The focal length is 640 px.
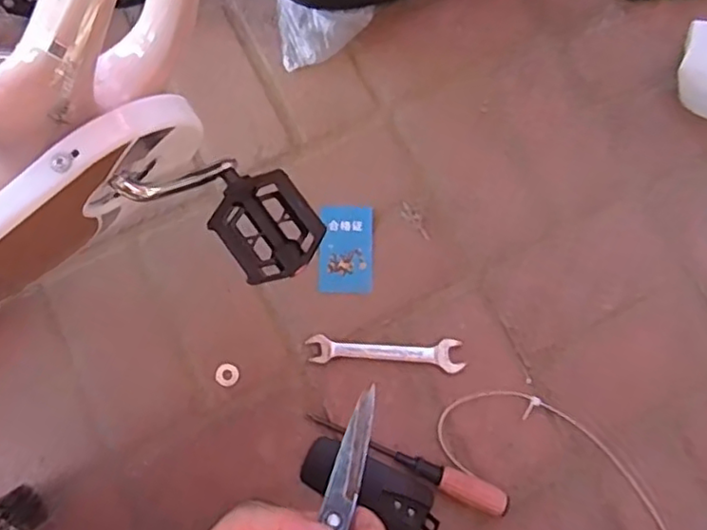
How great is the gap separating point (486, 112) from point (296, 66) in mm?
210

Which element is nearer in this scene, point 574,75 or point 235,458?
point 235,458

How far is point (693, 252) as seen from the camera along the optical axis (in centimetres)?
69.7

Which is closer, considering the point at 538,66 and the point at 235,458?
the point at 235,458

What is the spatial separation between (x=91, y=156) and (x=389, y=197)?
1.149ft

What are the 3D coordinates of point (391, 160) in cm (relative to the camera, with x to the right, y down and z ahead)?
(3.8, -11.1, 67.2)

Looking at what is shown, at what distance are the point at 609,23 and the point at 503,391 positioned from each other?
41.9cm

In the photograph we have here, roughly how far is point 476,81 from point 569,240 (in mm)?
196

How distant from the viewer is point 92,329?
0.63 metres

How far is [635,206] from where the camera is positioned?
27.44 inches

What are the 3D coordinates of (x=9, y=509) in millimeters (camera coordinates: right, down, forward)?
(-293, 207, 537)

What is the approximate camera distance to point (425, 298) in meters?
0.66

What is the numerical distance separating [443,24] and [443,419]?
0.42 m

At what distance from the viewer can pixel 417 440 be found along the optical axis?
0.65 meters

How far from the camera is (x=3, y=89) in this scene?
34.7 centimetres

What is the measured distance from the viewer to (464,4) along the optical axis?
2.259 feet

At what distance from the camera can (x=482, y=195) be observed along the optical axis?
2.223ft

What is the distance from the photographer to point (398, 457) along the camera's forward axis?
2.081 feet

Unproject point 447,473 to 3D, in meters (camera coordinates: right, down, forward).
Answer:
(0.086, 0.196, 0.627)

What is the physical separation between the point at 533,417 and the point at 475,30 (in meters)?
0.41

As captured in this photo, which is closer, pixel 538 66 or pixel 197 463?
pixel 197 463
